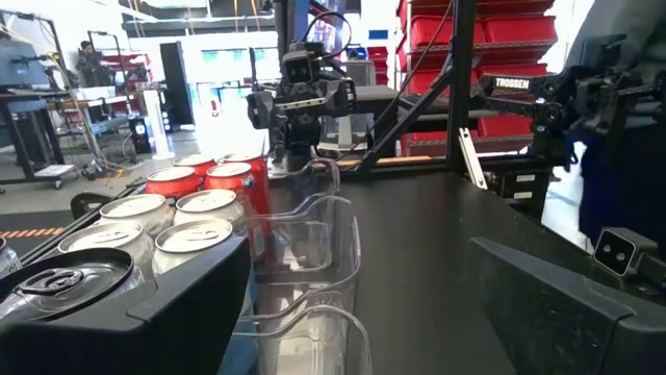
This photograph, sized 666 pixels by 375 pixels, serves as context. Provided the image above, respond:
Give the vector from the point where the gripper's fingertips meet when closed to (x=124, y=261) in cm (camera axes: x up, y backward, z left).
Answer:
(-1.5, -5.0, 11.1)

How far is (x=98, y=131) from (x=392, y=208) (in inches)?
177.48

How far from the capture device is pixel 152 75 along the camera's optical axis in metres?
4.35

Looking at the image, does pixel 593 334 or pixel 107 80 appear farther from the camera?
pixel 107 80

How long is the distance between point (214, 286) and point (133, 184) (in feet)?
2.63

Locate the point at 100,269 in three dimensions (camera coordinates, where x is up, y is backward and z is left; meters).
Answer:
(-0.036, -0.154, 0.108)

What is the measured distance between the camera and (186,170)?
0.43 metres

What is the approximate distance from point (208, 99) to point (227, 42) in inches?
30.57

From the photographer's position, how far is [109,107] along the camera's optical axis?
4.11 metres

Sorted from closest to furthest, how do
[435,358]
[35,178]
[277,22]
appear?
1. [435,358]
2. [277,22]
3. [35,178]

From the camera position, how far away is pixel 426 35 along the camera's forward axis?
2364mm

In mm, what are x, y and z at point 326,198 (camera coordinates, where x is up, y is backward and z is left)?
(-9, -385, 11)

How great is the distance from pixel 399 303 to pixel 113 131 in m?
5.02

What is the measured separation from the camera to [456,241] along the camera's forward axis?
48.3cm

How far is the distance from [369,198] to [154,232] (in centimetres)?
42.1

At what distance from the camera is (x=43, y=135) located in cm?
366.8

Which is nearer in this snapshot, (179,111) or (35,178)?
(35,178)

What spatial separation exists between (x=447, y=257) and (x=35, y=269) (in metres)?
0.41

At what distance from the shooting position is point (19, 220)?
2691 mm

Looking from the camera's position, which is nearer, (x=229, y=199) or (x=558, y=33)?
(x=229, y=199)

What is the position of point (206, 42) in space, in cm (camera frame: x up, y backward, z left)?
(190.3, -430.3, 166.0)

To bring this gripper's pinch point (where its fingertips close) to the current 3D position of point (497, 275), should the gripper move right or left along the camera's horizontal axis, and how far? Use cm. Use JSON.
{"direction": "right", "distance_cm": 3.4}

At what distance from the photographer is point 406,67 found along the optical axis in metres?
2.56

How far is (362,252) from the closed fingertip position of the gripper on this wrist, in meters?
0.36

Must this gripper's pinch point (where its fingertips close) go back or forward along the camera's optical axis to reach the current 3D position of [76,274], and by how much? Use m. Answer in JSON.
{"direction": "forward", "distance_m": 0.038}

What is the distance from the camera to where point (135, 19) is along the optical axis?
422.1 centimetres

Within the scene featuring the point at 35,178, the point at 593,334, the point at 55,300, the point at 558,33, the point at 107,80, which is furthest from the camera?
the point at 107,80
